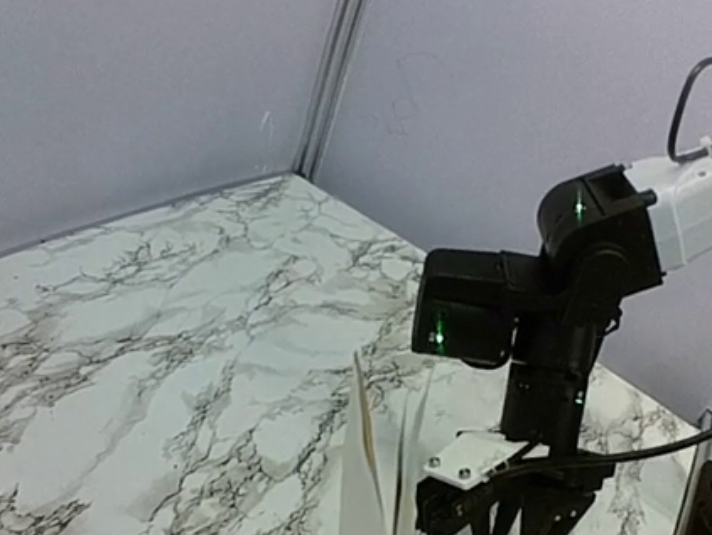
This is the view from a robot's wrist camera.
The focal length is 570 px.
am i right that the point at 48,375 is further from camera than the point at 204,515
Yep.
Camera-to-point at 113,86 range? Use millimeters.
About 599 mm.
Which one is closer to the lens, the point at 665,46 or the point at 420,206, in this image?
The point at 665,46.
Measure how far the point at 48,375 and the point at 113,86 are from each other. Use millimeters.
About 340 mm.
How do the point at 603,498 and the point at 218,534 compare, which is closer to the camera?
The point at 218,534.
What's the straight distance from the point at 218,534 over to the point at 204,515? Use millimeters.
About 18 mm.
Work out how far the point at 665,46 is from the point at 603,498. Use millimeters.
About 515 mm.
